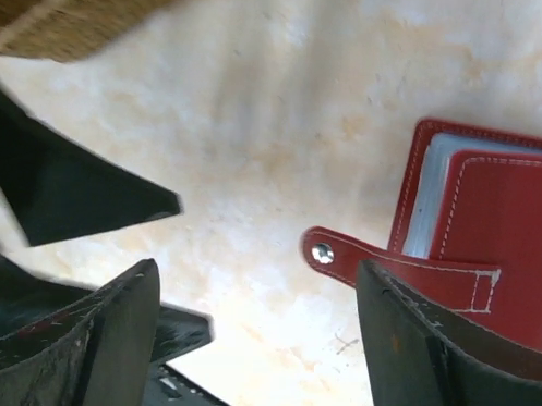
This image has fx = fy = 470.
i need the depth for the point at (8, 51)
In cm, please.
I'd estimate 26.6 centimetres.
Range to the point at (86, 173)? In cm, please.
It's about 21.3 centimetres away.
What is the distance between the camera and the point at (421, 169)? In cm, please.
About 21.8 centimetres.
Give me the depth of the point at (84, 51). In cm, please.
It's roughly 29.9 centimetres from the lens.
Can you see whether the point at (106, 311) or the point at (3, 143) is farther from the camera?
The point at (3, 143) is the more distant one.
